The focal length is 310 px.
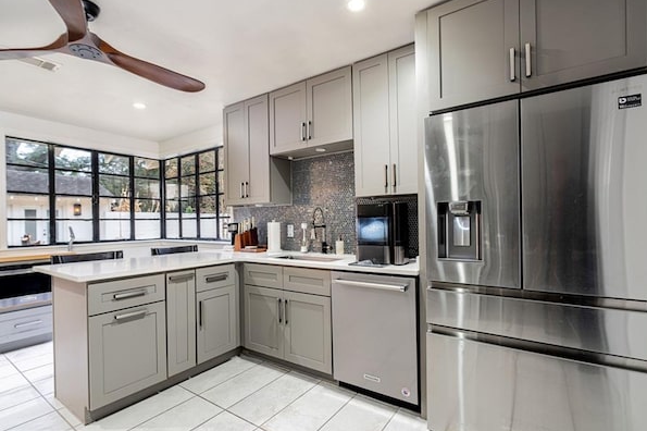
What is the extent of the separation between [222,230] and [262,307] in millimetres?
2047

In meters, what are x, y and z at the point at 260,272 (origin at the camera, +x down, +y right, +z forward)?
(0.52, -0.57, 2.82)

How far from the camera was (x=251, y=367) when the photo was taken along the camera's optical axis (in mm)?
2731

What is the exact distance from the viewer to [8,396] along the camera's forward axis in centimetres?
235

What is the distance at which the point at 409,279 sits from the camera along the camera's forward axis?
2001 mm

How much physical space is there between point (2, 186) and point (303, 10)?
13.7ft

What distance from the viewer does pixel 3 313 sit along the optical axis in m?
3.22

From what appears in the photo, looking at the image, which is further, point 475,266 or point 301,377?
point 301,377

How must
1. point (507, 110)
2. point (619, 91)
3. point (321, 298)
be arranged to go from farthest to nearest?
point (321, 298) > point (507, 110) > point (619, 91)

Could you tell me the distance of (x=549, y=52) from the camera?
5.04 ft

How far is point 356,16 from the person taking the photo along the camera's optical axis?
202 cm

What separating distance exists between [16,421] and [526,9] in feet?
12.7

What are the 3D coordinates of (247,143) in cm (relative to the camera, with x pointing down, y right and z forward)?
(-78, -82, 339)

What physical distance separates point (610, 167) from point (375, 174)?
138cm

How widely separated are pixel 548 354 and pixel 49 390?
342cm

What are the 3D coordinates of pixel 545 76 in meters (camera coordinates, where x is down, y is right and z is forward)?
(-0.69, 1.11, 1.55)

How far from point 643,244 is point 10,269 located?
508 cm

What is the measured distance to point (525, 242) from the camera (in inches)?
61.0

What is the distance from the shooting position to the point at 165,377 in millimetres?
2353

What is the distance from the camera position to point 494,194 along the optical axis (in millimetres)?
1638

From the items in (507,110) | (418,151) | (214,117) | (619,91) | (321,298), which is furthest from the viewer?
(214,117)

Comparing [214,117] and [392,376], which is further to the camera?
[214,117]

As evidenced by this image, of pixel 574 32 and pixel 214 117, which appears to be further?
pixel 214 117
